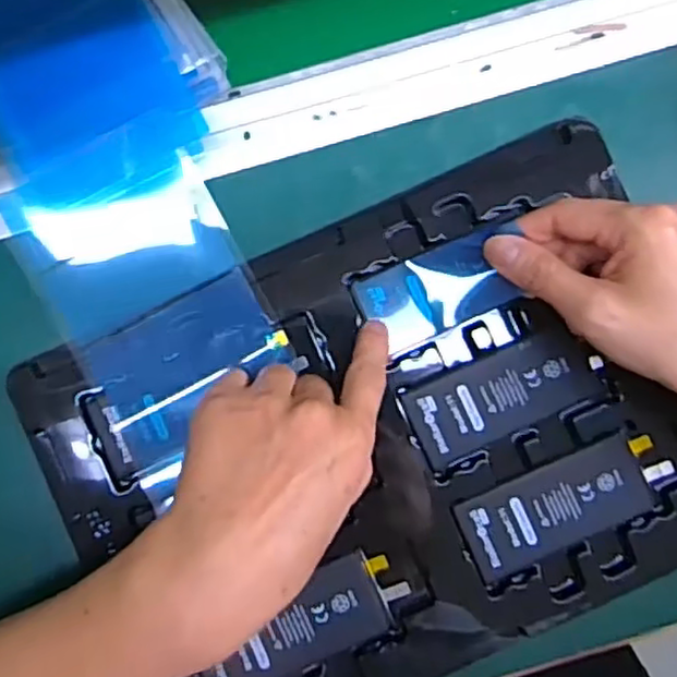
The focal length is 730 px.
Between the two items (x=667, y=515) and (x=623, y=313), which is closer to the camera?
(x=623, y=313)

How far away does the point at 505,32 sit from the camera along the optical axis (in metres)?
0.408

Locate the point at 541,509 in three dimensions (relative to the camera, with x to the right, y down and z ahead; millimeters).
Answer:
(103, 86, 387)

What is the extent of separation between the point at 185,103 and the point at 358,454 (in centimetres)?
19.3

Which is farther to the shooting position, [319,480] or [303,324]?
[303,324]

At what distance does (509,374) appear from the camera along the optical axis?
0.388 meters

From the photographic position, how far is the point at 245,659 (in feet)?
1.232

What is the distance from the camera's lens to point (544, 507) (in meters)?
0.387

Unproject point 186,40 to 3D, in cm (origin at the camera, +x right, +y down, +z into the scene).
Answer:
(-7.6, -15.0, 35.6)

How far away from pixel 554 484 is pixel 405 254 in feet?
0.462

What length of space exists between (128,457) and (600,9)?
1.174 ft

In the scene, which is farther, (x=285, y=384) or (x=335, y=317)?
(x=335, y=317)

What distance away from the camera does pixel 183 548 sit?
276mm

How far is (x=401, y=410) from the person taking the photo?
382 millimetres

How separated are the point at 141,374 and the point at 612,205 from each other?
0.241 meters

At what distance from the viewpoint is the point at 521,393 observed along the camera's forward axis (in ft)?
1.270

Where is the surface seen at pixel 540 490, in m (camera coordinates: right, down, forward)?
(0.102, 0.077, 0.388)

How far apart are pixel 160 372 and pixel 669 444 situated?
0.265m

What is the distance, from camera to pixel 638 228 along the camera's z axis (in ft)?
1.063

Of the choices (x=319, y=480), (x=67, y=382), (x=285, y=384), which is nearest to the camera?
(x=319, y=480)

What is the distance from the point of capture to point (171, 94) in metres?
0.355

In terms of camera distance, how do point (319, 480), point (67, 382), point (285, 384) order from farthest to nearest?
point (67, 382) > point (285, 384) > point (319, 480)

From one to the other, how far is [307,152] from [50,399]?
19.2 cm
